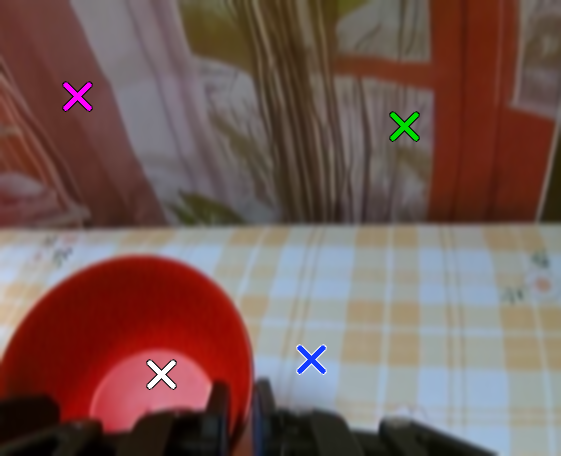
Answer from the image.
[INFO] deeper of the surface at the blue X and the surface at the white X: surface at the blue X
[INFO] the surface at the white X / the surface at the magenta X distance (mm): 312
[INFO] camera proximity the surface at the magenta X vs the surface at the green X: surface at the green X
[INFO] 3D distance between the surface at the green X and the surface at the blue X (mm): 189
